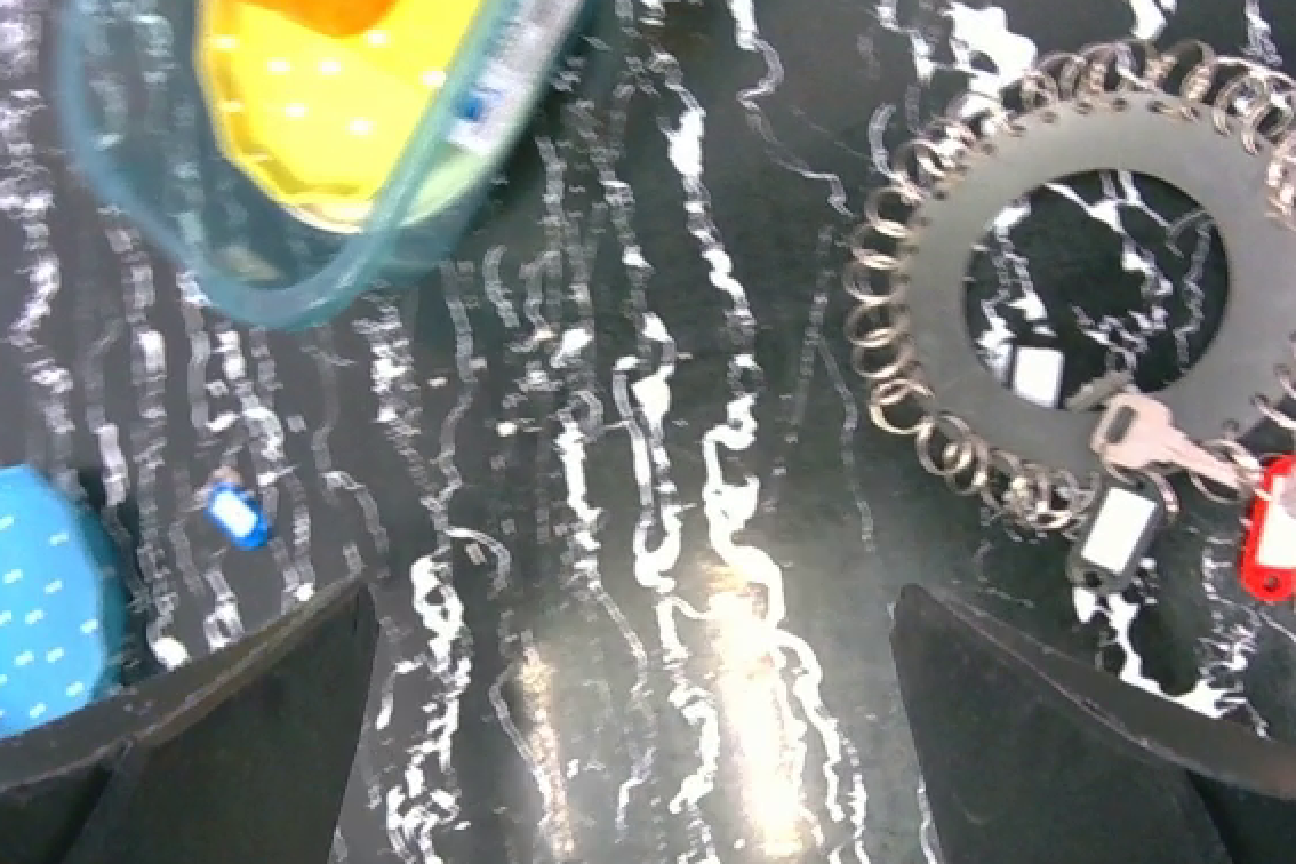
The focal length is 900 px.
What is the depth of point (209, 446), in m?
0.532
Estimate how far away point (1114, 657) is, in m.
0.321
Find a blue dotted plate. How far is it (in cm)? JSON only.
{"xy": [26, 593], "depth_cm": 60.6}
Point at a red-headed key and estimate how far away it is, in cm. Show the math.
Location: (1276, 547)
Opposite edges: (1266, 599), (1290, 455)
Apparent span = sqrt((1290 - 1266)**2 + (599 - 455)**2) = 146 px
Physical span ~ 4.9 cm
Distance from the camera = focal length * physical span / apparent span = 900 * 4.9 / 146 = 30.2 cm
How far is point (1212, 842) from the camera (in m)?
0.066
